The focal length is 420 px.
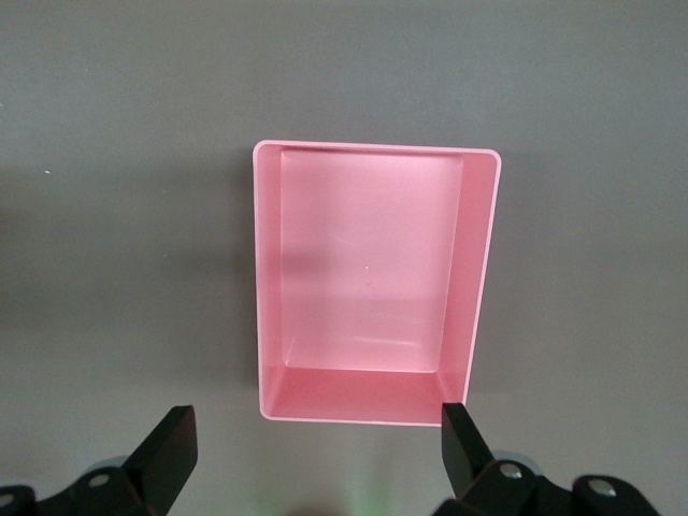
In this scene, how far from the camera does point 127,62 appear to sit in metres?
0.467

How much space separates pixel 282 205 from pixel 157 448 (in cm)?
41.5

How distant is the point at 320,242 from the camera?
529 millimetres

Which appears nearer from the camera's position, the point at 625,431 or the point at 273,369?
the point at 273,369

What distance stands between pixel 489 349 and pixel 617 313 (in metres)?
0.175

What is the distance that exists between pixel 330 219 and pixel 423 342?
21.1 centimetres

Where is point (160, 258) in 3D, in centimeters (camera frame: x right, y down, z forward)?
(-24.1, -0.2, 53.9)

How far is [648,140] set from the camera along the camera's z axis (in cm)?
48.4

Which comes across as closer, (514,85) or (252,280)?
(514,85)

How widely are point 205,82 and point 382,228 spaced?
0.267m

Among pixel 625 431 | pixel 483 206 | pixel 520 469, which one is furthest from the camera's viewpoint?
pixel 625 431

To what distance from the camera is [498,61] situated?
0.461 m

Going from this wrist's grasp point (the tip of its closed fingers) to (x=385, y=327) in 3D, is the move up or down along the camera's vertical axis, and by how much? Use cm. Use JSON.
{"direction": "down", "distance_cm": 3.2}

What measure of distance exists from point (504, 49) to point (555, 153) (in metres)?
0.133

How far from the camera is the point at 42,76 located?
473 millimetres

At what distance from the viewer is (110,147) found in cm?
49.6

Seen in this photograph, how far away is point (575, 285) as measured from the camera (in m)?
0.541

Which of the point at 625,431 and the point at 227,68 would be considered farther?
the point at 625,431

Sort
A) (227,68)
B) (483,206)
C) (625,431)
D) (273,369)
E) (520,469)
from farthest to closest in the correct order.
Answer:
(625,431)
(273,369)
(227,68)
(483,206)
(520,469)

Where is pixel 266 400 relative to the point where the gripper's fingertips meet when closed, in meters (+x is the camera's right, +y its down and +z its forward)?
(-0.085, 0.108, 0.329)

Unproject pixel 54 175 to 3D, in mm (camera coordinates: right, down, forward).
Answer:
(-360, -103, 508)

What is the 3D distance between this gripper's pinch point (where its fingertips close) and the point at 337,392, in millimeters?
392

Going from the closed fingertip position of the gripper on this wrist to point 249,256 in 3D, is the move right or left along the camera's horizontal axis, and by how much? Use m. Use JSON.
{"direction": "left", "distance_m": 0.113}

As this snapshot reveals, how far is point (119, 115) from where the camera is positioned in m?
0.485

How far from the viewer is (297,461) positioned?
63.6 centimetres

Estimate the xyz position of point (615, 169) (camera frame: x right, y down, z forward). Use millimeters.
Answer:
(323, -108, 494)

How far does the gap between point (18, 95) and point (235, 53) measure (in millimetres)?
261
